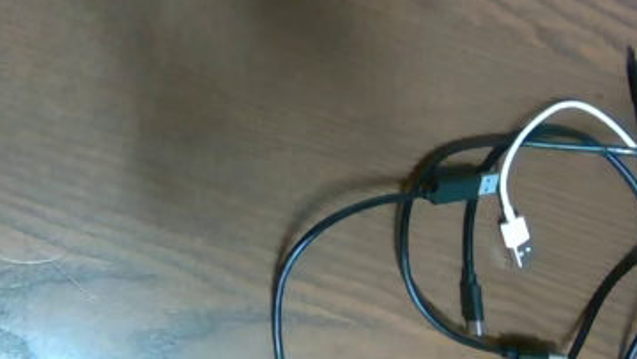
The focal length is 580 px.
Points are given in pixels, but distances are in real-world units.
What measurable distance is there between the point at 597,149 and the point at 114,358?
0.969 ft

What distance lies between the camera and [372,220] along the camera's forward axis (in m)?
0.318

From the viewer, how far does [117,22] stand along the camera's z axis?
0.938 ft

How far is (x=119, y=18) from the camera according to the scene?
0.940ft

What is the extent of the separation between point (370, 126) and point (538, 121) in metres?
0.102

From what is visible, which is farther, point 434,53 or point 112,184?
point 434,53

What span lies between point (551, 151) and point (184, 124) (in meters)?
0.212

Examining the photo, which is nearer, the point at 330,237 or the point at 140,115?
the point at 140,115

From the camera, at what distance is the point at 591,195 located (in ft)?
1.179

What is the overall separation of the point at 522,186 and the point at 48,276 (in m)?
0.264

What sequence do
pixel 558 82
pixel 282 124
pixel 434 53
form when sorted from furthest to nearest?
pixel 558 82
pixel 434 53
pixel 282 124

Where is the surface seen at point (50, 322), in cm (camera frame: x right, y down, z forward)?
(-13.1, 7.0, 26.3)

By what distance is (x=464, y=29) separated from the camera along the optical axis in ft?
1.130

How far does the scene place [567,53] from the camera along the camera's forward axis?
0.363m

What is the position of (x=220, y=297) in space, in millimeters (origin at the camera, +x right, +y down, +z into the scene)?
(-51, 61, 289)

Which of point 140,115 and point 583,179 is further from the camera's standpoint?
point 583,179

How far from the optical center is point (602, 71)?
369mm

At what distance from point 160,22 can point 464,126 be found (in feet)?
0.582

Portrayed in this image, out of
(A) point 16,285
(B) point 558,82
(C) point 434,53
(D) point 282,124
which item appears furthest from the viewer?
(B) point 558,82

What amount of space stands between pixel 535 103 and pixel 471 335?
0.139m

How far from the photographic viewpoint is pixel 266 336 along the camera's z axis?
29.5 centimetres

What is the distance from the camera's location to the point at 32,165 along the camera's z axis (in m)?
0.267

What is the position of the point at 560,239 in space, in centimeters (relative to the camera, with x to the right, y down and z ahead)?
(13.7, 3.5, 35.1)
